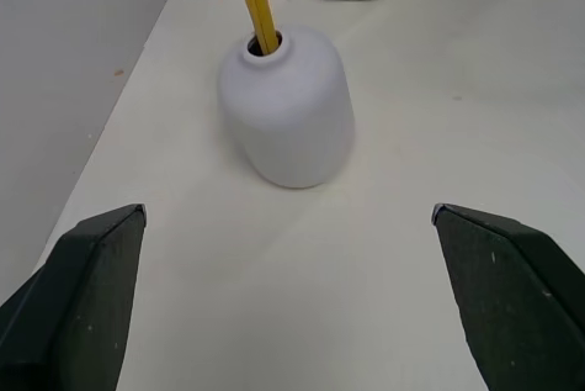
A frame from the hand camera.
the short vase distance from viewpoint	0.245 metres
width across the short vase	0.070 metres
